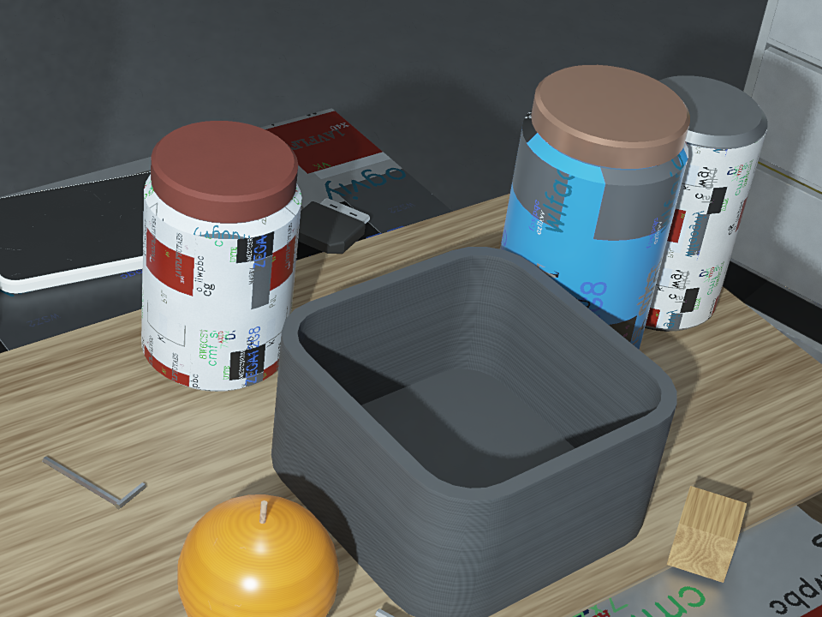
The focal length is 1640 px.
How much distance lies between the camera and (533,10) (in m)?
2.854

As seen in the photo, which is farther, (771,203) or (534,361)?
(771,203)

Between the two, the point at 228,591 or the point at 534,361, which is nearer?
the point at 228,591

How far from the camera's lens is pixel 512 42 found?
2753 mm

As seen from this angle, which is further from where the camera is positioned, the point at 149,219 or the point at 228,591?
the point at 149,219

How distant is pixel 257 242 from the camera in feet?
2.426

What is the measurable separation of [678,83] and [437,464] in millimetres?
235

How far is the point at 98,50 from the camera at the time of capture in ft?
8.449

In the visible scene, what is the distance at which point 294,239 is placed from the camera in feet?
2.507

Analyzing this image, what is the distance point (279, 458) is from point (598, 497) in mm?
147

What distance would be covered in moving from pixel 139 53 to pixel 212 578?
6.700ft

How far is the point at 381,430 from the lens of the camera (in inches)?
26.59

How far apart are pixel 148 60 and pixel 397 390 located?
6.100 feet

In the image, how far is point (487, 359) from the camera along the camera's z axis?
819mm

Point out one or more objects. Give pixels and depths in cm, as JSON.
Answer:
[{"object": "hex key", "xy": [92, 487], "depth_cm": 73.0}]

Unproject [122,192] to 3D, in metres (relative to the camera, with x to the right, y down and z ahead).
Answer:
(-0.159, -0.064, 0.909)

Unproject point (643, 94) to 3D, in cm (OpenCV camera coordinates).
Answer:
(10.9, -10.1, 77.4)

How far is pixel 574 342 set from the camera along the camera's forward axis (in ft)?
2.503
